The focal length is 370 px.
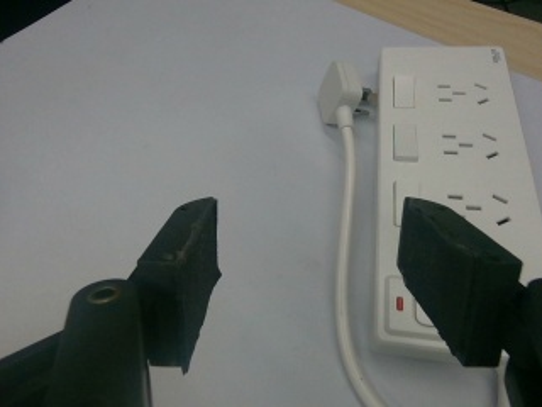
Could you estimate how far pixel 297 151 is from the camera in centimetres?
26.6

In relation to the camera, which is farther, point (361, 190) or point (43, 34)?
point (43, 34)

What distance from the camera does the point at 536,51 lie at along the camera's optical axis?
31.2 cm

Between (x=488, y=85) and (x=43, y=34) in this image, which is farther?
(x=43, y=34)

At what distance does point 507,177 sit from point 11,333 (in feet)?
1.011

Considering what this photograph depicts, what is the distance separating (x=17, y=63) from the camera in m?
0.370

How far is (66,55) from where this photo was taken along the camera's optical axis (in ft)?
1.203

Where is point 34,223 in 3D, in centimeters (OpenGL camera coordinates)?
(-17.0, -1.4, -26.6)

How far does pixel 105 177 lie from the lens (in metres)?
0.278

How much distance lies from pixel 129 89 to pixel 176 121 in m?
0.067

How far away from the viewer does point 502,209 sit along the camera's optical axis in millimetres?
196

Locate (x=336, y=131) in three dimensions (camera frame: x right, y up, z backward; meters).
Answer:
(0.048, 0.053, -0.271)

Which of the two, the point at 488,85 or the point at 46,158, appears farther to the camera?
the point at 46,158

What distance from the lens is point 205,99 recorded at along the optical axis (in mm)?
307

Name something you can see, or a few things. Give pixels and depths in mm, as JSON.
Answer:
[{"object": "white power strip", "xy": [459, 185], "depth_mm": 207}]

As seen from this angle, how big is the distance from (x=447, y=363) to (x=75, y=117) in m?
0.329

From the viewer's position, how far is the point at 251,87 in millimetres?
307

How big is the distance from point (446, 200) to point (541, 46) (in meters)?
0.223
